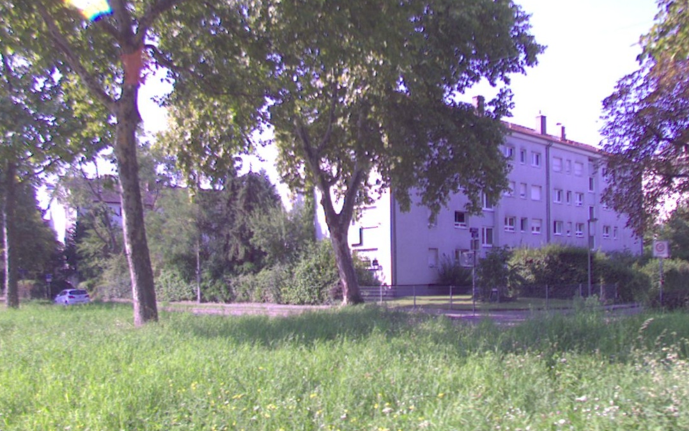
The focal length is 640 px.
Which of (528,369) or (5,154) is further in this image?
(5,154)

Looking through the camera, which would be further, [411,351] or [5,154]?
[5,154]

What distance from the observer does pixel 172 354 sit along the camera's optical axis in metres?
7.75

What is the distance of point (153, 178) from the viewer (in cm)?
6197

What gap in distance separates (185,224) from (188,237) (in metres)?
0.91

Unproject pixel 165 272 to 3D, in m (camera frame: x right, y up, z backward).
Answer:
(-14.66, -4.71, -54.54)

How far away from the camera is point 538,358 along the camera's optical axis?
6437 mm

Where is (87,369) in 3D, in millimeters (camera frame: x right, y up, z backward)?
(-2934, -1736, -7568)

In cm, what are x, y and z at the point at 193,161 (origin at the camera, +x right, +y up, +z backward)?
(-696, 238, -3117)

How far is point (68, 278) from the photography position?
8225 centimetres

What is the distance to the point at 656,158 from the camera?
939 inches

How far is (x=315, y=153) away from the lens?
30321mm

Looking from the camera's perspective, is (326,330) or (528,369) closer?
(528,369)

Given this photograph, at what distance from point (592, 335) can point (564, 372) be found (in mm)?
1717

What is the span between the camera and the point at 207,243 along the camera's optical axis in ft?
162

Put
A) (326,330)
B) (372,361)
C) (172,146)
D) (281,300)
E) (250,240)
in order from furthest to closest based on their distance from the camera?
1. (250,240)
2. (281,300)
3. (172,146)
4. (326,330)
5. (372,361)

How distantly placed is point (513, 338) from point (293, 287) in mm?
33263

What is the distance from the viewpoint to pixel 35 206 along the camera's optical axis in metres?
82.0

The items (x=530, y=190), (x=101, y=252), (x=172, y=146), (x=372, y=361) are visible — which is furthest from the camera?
(x=101, y=252)

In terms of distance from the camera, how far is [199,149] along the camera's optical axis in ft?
112

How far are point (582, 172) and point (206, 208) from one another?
112 feet

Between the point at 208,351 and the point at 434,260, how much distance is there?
38256 mm

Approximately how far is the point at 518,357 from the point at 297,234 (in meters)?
37.3
